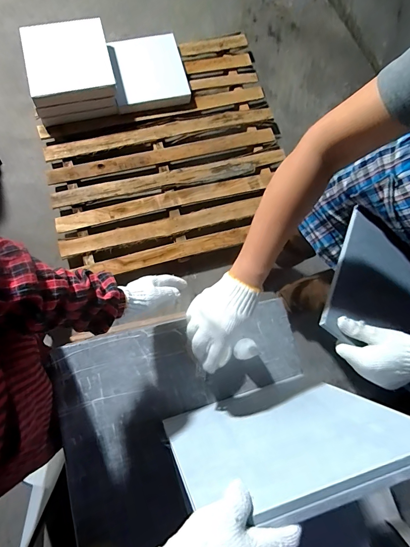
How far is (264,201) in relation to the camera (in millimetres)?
481

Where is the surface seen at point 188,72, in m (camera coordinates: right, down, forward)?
(-0.078, -0.869, 1.311)

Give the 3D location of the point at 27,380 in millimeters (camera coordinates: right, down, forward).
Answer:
(-236, 142, 385)

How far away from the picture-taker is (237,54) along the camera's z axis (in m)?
1.381

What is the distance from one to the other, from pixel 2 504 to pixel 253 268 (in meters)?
1.244

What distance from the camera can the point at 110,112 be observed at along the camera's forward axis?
1.205m

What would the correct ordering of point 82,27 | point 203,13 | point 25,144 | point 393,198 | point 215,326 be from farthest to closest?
1. point 203,13
2. point 25,144
3. point 82,27
4. point 393,198
5. point 215,326

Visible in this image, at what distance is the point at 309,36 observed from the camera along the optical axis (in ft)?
4.913

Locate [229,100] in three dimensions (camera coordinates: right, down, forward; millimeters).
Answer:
(97, -757, 1365)

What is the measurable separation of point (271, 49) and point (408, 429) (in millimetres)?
1676

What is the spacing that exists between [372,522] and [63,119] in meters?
1.750

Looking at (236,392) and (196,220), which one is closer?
(236,392)

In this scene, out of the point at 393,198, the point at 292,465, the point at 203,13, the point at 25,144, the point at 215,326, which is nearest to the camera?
the point at 292,465

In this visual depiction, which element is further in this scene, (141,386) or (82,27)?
(82,27)

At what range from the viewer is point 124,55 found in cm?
119.6

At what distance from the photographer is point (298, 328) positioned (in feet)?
4.477

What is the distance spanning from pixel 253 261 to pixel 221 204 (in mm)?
872

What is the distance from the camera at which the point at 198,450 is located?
1.618 ft

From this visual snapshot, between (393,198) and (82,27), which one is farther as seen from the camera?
(82,27)

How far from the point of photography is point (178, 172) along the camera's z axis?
4.133ft

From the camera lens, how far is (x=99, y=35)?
1112mm

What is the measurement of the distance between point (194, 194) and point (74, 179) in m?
0.497

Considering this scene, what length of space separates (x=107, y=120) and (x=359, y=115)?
109.7cm
